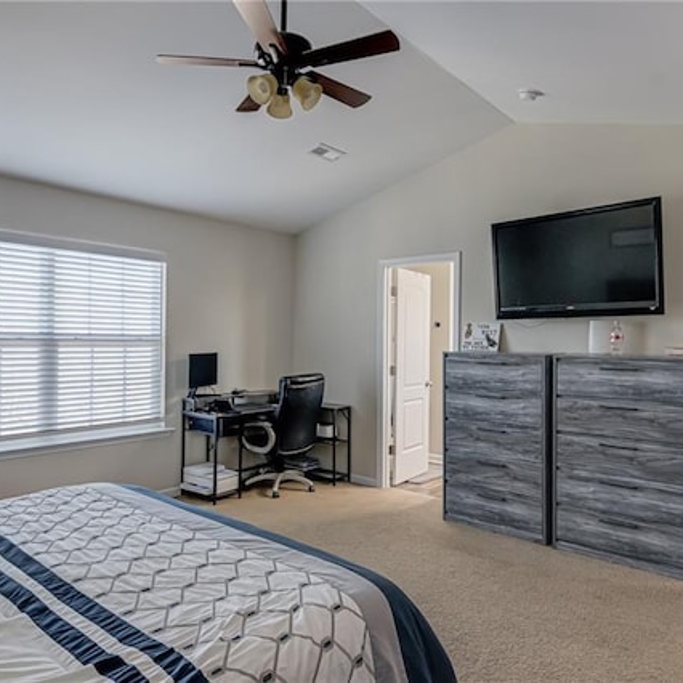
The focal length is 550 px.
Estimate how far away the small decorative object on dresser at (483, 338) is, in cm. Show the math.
Edges: (462, 337), (500, 337)
Real size: about 30.9 cm
Size in pixels = 500 - 462 = 38 px
Depth = focal length * real size / size in pixels = 550 * 30.9 / 38 = 447.2 cm
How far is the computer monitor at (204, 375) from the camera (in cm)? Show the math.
Edges: (194, 353), (194, 394)
Real size: about 37.3 cm
Size in pixels = 394 - 353 = 41 px
Depth = focal length * real size / size in pixels = 550 * 37.3 / 41 = 500.4 cm
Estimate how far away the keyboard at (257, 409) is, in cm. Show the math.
Edges: (232, 409), (275, 410)
Real size: about 39.9 cm
Size in pixels = sqrt((275 - 232)^2 + (410 - 409)^2) = 43 px
Depth = focal length * real size / size in pixels = 550 * 39.9 / 43 = 510.3 cm
